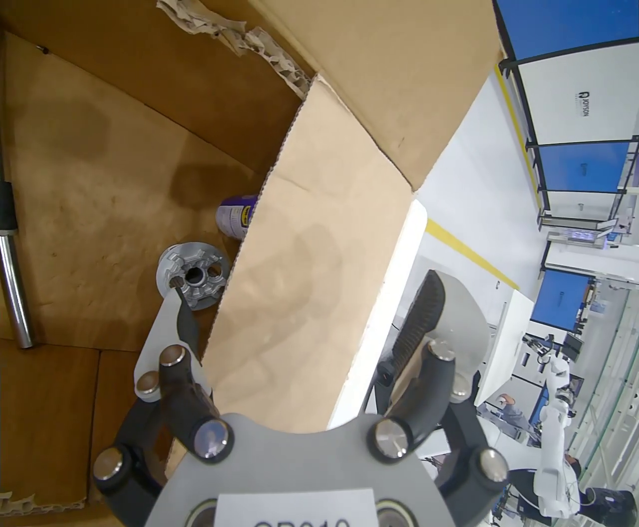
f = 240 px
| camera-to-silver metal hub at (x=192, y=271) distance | 25 centimetres. |
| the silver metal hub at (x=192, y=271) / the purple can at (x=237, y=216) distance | 8 centimetres. |
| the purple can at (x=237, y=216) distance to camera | 22 centimetres. |
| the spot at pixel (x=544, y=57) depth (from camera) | 167 centimetres. |
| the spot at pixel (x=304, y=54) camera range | 12 centimetres. |
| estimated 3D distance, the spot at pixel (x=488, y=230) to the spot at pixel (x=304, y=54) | 302 centimetres. |
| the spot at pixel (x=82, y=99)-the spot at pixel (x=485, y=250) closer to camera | The spot at pixel (x=82, y=99). |
